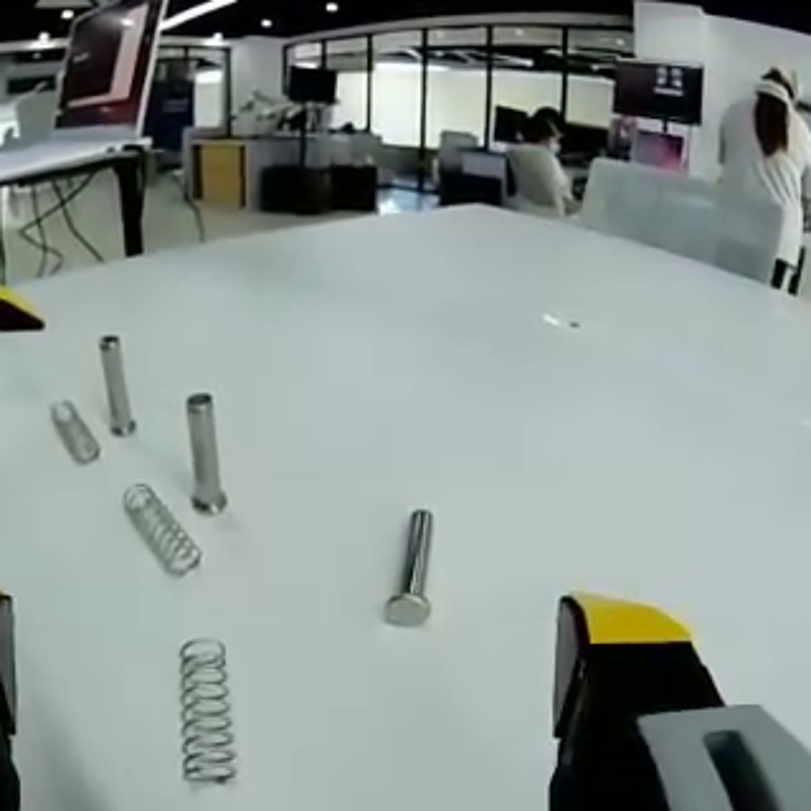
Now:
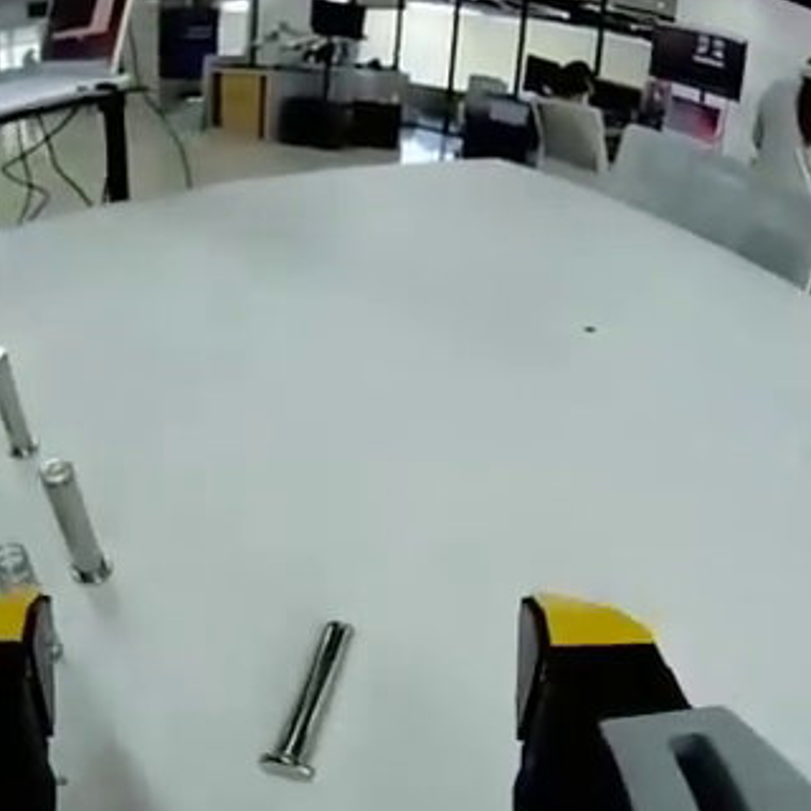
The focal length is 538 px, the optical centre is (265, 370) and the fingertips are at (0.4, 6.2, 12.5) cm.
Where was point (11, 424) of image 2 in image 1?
[116, 407]
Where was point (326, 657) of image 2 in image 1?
[419, 533]
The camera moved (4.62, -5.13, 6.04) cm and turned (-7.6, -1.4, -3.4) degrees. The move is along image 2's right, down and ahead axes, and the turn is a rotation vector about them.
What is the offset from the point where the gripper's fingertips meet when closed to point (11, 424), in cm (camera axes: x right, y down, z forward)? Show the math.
Match in image 1: (116, 407)
Lens distortion: too large to triangulate
Depth ≈ 24.2 cm
Right of the camera ≈ -12.5 cm
Down from the camera ≈ 2.6 cm
From the fingertips = (right, down, depth) − fingertips = (-12.5, 2.6, 24.2) − (0.4, 6.2, 12.5) = (-12.9, -3.6, 11.7) cm
Between the fingers? no
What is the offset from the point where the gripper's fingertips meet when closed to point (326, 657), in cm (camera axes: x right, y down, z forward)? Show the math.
Match in image 1: (419, 533)
Lens distortion: too large to triangulate
Depth ≈ 16.1 cm
Right of the camera ≈ 2.1 cm
Down from the camera ≈ 9.6 cm
From the fingertips = (right, down, depth) − fingertips = (2.1, 9.6, 16.1) − (0.4, 6.2, 12.5) = (1.7, 3.4, 3.6) cm
Between the fingers? no
